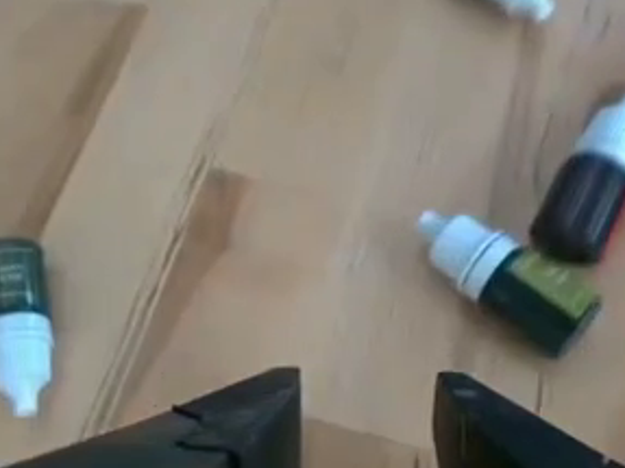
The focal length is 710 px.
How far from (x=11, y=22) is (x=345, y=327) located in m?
0.16

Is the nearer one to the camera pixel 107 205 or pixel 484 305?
pixel 484 305

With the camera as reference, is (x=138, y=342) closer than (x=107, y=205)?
Yes

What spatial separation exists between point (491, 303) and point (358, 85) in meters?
0.08

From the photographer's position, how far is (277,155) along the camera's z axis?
0.21 meters

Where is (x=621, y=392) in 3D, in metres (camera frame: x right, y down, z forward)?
(0.073, 0.037, 0.164)

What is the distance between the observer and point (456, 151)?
0.655 ft

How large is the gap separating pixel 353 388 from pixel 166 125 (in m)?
0.10

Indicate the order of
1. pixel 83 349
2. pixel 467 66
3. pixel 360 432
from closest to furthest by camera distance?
pixel 360 432 < pixel 83 349 < pixel 467 66

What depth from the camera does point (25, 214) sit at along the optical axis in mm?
213

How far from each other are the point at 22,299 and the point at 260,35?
0.11m

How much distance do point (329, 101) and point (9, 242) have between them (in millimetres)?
100

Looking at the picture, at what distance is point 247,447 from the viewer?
74mm

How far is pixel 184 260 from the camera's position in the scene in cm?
19.8

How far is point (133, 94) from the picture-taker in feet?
0.74

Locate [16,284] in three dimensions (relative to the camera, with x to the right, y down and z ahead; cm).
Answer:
(-7.8, 1.3, 18.6)

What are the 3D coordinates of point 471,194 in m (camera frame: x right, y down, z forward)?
(0.043, -0.010, 0.193)

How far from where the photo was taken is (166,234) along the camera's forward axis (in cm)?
20.3

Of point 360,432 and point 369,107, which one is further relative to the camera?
point 369,107

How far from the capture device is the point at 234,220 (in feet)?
0.66

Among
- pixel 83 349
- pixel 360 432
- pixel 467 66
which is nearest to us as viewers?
pixel 360 432

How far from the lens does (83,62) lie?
237mm
